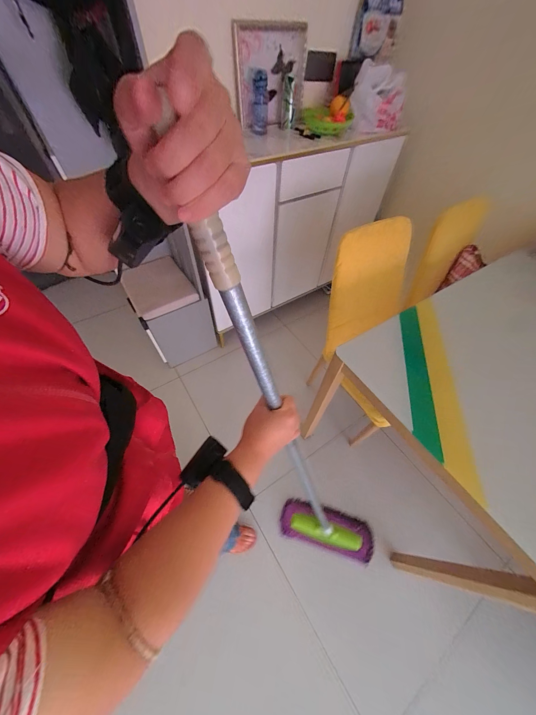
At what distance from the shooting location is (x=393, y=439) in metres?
1.207

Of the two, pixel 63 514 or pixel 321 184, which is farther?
pixel 321 184

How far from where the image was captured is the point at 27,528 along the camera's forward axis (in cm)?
14.5

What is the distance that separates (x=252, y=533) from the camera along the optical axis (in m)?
1.017

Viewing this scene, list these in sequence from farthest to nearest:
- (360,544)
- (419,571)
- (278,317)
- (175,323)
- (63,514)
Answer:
(278,317) → (175,323) → (360,544) → (419,571) → (63,514)

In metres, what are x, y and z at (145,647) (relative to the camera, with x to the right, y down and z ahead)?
(-0.100, 0.238, 0.199)

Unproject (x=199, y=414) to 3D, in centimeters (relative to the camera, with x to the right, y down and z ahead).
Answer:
(-39.1, 32.9, 139.4)

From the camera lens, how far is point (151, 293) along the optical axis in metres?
1.197

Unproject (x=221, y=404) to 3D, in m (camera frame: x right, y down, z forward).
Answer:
(-0.282, 0.286, 1.456)

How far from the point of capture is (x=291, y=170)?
97.9 cm

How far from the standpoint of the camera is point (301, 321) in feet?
5.852

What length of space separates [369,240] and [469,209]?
37.1 centimetres

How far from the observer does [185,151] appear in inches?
6.15

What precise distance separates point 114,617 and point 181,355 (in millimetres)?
1309

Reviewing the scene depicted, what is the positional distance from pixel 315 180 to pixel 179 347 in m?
1.049

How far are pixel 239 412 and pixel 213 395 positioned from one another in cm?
18.4

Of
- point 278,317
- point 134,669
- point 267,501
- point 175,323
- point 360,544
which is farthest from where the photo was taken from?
point 278,317

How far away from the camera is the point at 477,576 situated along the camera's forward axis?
0.622 m

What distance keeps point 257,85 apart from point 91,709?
59.64 inches

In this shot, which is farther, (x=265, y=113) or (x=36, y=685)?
(x=265, y=113)

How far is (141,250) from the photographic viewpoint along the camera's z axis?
23.5 cm

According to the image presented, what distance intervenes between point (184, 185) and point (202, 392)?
4.493 feet
